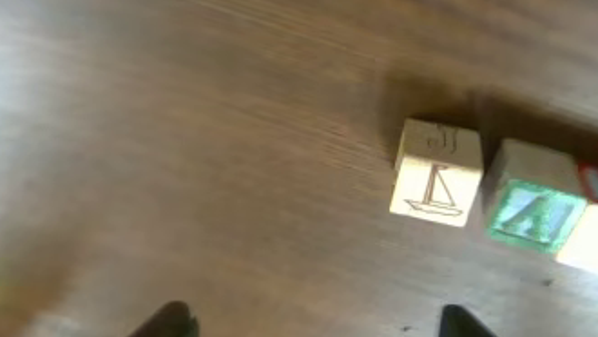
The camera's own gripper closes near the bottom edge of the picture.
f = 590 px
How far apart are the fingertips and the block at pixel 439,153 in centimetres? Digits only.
14.3
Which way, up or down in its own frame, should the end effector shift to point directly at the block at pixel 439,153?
down
